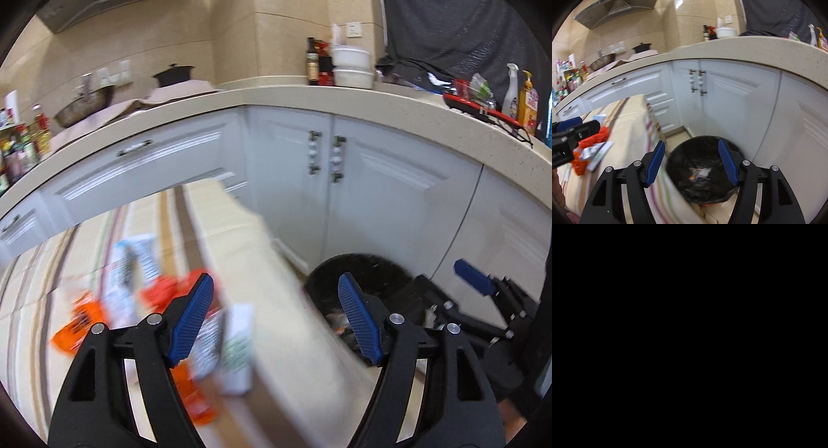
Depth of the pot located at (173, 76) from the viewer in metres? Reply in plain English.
The pot located at (173, 76) appears at a camera distance of 0.652 m.
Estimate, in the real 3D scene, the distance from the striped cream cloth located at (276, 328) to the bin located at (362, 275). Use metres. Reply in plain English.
The estimated distance from the bin located at (362, 275) to the striped cream cloth located at (276, 328) is 0.371 m.
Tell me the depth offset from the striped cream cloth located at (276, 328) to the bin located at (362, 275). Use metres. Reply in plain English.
How much farther the bin located at (362, 275) is than the striped cream cloth located at (276, 328) from the camera: 0.304 m.
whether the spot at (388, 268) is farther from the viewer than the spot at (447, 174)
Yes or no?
yes
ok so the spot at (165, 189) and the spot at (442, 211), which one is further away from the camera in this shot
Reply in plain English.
From the camera's viewpoint, the farther of the spot at (165, 189) and the spot at (442, 211) is the spot at (165, 189).
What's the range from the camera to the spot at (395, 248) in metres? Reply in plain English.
The distance from the camera to the spot at (395, 248) comes out to 0.430 m.
